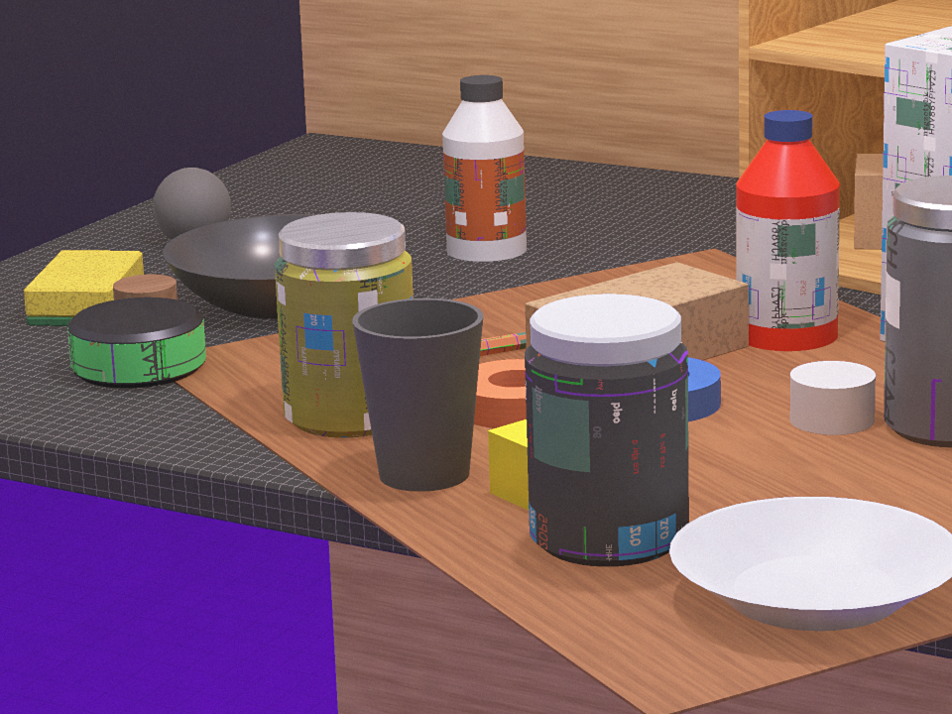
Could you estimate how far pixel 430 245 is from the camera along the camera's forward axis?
193.5cm

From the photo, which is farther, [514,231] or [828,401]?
[514,231]

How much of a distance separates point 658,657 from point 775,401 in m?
0.365

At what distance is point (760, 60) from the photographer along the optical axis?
5.943ft

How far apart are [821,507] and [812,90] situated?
1.853ft

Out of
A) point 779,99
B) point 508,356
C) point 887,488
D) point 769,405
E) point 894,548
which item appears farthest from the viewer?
point 779,99

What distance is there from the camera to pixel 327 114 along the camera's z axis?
2275mm

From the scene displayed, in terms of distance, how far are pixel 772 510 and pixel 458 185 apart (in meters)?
0.571

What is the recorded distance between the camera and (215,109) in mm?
4619

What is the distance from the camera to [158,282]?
1.742m

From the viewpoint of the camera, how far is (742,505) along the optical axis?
137.1 cm

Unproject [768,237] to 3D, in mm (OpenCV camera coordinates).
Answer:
(182, -74, 1656)

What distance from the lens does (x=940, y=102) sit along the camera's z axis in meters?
1.608

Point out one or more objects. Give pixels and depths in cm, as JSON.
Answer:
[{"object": "bottle", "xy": [484, 176], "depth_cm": 187.2}, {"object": "jar", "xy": [607, 429], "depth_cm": 133.1}]

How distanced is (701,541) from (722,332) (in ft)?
1.140

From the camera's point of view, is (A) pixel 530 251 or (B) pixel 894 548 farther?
(A) pixel 530 251

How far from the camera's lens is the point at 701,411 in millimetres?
1563

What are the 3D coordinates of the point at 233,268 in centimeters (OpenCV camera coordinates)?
(-16.8, -6.2, 184.9)
